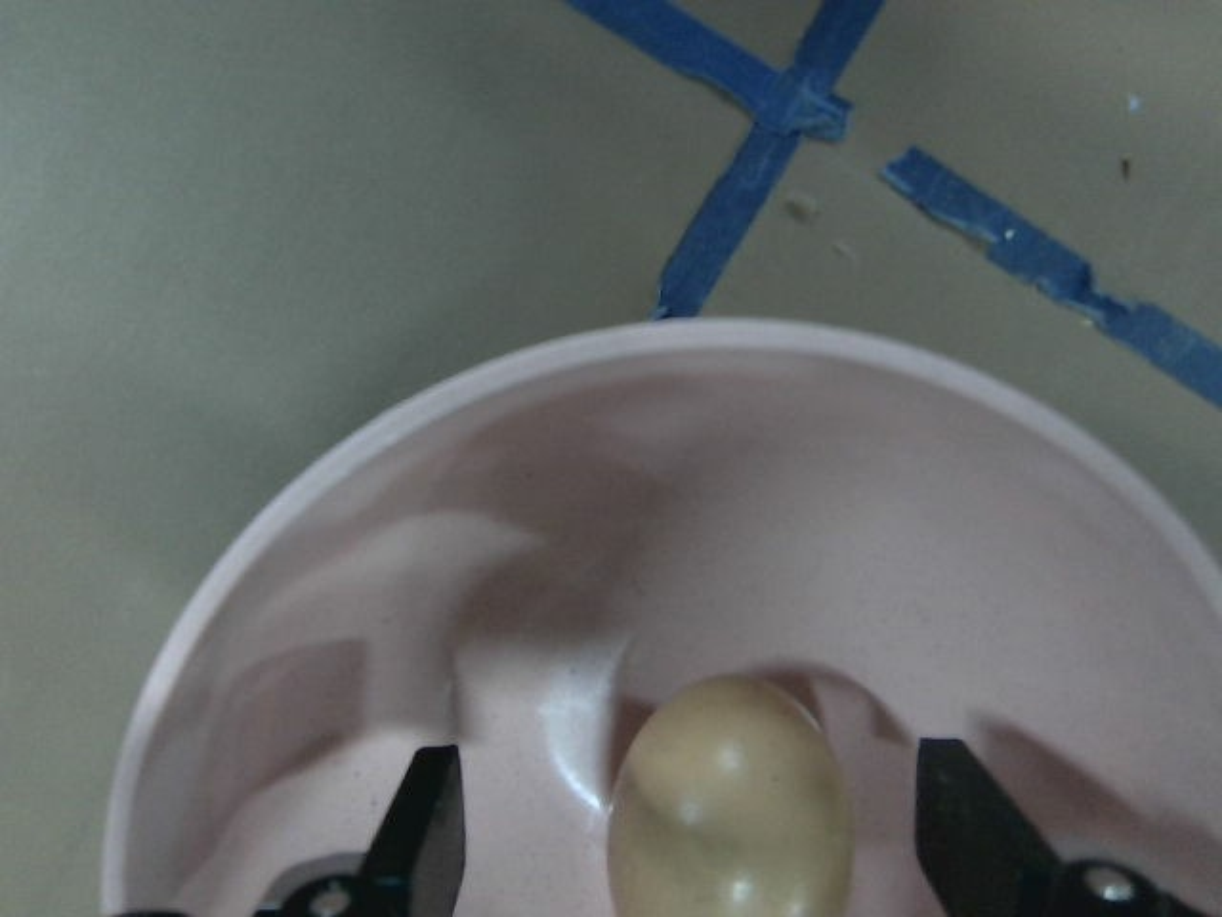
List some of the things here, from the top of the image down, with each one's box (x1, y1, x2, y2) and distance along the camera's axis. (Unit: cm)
blue tape: [569, 0, 882, 319], 16.2 cm
blue tape: [882, 149, 1222, 407], 16.7 cm
pink bowl: [103, 321, 1222, 917], 15.9 cm
yellow potato: [607, 676, 853, 917], 14.5 cm

